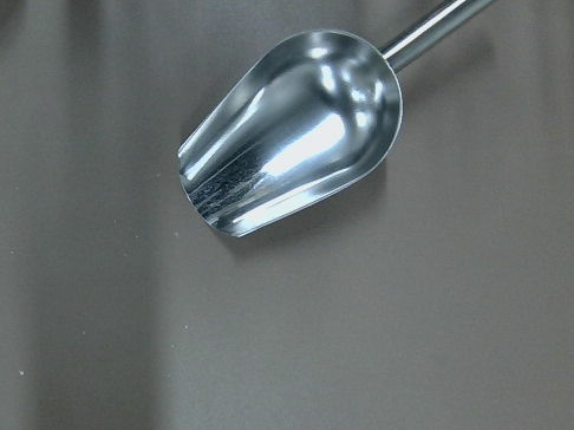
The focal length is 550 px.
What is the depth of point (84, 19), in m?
0.38
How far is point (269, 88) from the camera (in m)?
0.34
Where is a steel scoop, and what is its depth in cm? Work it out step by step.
Pixel: (308, 122)
Endpoints: (313, 31), (398, 129)
Apparent span = √((398 − 313)² + (129 − 31)²) = 130 px
Actual span ≈ 7.8 cm
Depth = focal length × actual span / apparent span = 550 × 7.8 / 130 = 33.0 cm
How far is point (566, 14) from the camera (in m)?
0.36
